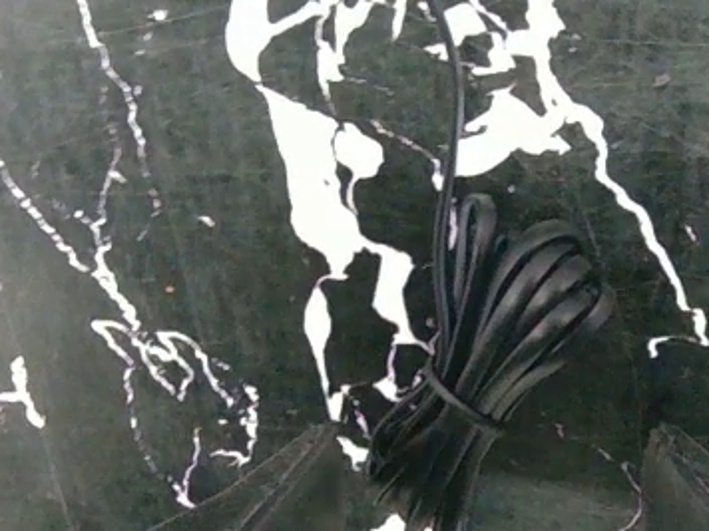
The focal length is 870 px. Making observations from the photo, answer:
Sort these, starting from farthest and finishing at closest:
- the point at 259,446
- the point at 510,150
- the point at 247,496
the point at 259,446
the point at 510,150
the point at 247,496

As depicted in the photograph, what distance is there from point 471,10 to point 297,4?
26 mm

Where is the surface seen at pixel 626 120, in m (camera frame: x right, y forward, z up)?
(0.040, 0.125, 0.022)

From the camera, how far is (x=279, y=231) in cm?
15.2

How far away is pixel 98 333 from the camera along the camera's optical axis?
174 mm

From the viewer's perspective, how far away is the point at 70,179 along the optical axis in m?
0.16

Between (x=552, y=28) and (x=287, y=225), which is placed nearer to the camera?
(x=552, y=28)

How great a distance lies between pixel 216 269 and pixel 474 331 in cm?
4.8

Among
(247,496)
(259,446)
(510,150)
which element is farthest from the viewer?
(259,446)

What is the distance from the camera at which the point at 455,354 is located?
148 millimetres

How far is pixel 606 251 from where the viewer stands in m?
0.13

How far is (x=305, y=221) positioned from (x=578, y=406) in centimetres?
5.7

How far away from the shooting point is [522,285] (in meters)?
0.14

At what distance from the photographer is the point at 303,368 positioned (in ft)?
0.53

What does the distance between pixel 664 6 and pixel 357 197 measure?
0.06m

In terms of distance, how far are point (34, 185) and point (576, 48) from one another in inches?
3.82

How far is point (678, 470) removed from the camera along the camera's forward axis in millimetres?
114

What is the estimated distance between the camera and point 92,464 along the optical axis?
0.19 metres

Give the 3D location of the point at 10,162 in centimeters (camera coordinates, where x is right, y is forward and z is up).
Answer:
(-5.8, 16.3, 1.7)

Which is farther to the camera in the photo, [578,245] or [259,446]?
[259,446]

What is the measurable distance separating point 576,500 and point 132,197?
97mm

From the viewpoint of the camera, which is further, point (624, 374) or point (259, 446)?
point (259, 446)

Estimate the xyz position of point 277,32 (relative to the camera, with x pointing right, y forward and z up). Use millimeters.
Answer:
(-11, 137, 35)
